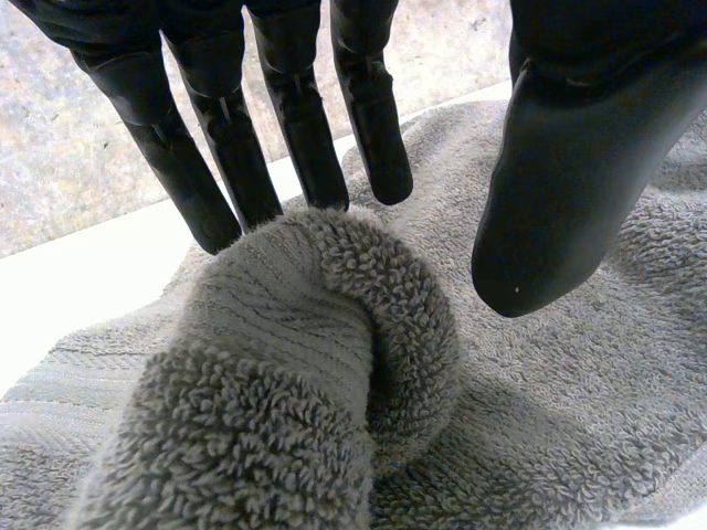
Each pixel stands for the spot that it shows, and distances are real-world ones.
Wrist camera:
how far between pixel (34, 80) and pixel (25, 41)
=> Around 4.4 cm.
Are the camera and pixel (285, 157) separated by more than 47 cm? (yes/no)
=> yes
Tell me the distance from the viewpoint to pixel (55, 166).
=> Looks like 59.5 cm.
